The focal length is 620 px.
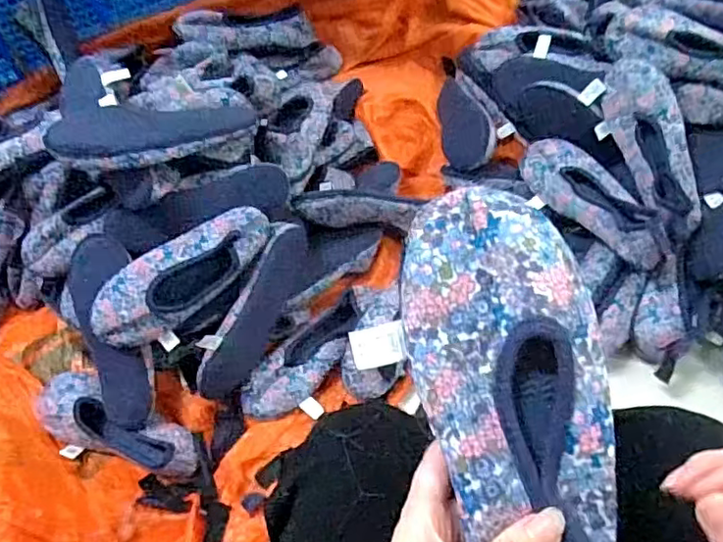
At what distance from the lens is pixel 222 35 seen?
1111 millimetres

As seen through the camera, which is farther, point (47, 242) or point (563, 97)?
point (563, 97)

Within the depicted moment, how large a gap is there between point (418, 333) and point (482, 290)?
1.57 inches

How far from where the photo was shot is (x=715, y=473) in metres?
0.277

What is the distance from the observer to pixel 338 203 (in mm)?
890

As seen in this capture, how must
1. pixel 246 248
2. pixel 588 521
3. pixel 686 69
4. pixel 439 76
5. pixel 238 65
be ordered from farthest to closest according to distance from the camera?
1. pixel 439 76
2. pixel 238 65
3. pixel 686 69
4. pixel 246 248
5. pixel 588 521

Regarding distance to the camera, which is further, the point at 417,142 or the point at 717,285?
the point at 417,142

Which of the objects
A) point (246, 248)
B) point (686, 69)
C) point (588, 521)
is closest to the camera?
point (588, 521)

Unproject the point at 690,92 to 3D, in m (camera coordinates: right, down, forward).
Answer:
(0.492, -0.267, 0.917)

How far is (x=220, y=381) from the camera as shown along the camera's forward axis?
2.741 feet

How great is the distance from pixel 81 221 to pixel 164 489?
384 millimetres

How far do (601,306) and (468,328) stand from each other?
62.3 centimetres

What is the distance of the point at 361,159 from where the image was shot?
102.4cm

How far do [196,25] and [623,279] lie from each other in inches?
33.11

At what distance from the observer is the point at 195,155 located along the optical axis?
0.822m

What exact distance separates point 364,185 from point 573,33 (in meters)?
0.432

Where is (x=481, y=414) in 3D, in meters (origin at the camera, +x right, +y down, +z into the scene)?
(0.059, 0.071, 0.306)

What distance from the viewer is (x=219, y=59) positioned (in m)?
1.070

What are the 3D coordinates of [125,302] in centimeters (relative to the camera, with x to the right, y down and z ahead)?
(-29.8, 4.0, 78.0)

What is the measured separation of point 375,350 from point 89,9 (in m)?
1.016

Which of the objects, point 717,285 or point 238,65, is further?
point 238,65

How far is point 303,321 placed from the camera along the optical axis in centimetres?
91.2

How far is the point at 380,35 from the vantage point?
1.214 meters
